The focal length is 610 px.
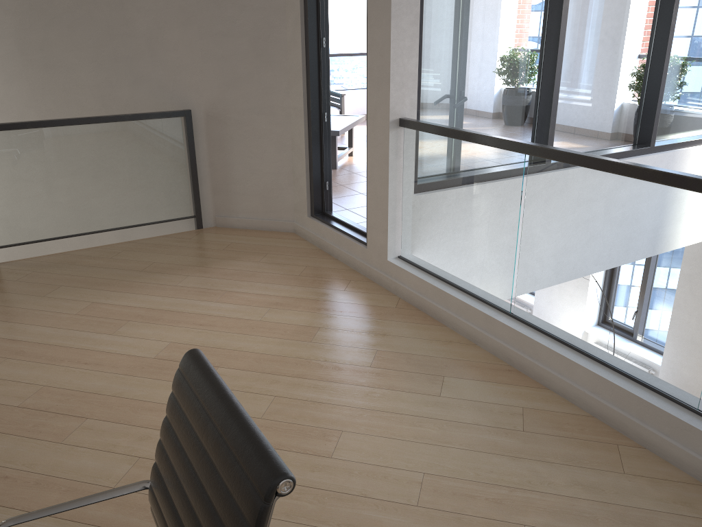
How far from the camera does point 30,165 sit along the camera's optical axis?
4447 mm

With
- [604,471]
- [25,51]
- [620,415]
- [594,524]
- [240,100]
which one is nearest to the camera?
[594,524]

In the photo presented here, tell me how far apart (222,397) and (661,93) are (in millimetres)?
5007

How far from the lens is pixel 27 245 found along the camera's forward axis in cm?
590

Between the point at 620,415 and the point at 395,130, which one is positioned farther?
the point at 395,130

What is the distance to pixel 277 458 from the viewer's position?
3.09ft

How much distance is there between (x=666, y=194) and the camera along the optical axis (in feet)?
7.57

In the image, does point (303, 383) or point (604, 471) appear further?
point (303, 383)

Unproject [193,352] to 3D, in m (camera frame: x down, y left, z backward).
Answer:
(0.18, 0.32, -1.25)

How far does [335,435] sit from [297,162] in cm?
275

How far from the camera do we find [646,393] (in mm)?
2500

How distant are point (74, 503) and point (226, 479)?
0.50 m

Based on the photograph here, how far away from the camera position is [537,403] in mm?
2781

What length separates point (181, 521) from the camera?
1.16 metres

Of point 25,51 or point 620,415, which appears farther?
point 25,51

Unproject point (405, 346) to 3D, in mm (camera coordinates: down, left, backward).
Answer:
(450, -294, -3284)

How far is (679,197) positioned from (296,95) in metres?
3.05

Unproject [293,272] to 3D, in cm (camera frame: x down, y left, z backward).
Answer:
(6, 41, -430)

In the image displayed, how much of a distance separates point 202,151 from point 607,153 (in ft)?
10.8

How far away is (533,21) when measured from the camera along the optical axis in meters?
4.18

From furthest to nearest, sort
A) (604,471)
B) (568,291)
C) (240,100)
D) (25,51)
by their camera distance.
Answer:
(25,51) → (240,100) → (568,291) → (604,471)

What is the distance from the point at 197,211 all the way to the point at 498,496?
3713 mm

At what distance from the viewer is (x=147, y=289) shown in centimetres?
403
